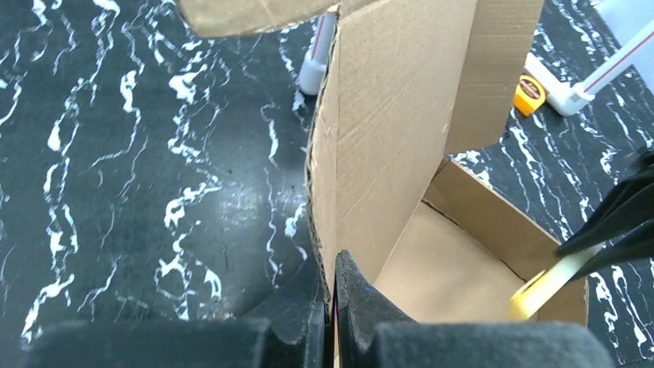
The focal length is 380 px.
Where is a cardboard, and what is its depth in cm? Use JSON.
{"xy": [447, 247], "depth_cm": 40.0}
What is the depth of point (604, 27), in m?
0.795
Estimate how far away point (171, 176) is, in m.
0.355
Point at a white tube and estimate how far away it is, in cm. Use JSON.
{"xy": [620, 61], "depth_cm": 50.2}
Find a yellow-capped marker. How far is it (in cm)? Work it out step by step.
Location: (548, 282)
Opposite edges: (510, 317), (578, 252)
Size in the image = √((578 − 510)² + (317 − 252)²) = 94 px
True size ≈ 7.7 cm
Depth = focal length × true size ÷ size in the image = 380 × 7.7 ÷ 94 = 31.1 cm
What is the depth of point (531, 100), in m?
0.556
